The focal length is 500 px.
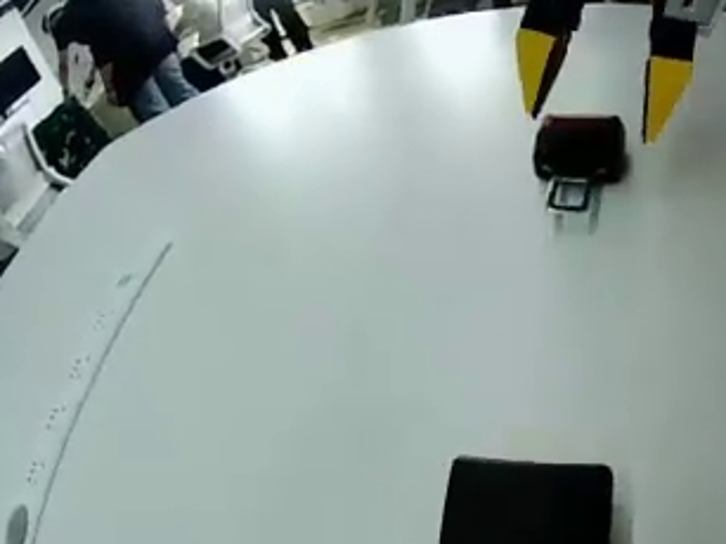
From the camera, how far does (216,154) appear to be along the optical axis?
50.8 cm

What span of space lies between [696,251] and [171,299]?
32.6cm

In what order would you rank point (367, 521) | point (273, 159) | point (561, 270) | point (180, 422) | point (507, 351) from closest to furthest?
point (367, 521)
point (507, 351)
point (561, 270)
point (180, 422)
point (273, 159)

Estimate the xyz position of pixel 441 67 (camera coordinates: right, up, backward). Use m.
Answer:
(0.061, 0.203, -0.459)

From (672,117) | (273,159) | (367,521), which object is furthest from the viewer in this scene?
(273,159)

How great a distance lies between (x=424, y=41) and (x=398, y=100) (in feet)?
0.570

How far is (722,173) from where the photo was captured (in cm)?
23.5

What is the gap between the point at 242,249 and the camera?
34.3 cm

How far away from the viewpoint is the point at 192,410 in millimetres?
257

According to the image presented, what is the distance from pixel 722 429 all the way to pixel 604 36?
429 millimetres

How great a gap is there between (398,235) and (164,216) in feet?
0.902

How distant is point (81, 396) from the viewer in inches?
12.73

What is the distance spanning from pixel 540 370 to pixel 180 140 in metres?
0.580

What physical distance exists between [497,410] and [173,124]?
0.702 metres

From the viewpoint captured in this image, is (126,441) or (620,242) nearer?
(620,242)

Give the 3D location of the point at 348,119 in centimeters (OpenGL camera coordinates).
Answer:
(-1.9, 13.5, -43.1)

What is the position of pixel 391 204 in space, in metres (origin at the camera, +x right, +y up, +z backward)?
(0.016, 0.042, -0.309)

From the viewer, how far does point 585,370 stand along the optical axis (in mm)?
181

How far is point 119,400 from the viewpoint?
0.968ft

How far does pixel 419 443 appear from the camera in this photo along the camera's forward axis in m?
0.188

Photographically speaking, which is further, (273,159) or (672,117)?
(273,159)

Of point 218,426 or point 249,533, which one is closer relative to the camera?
point 249,533

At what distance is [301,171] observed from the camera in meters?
0.390
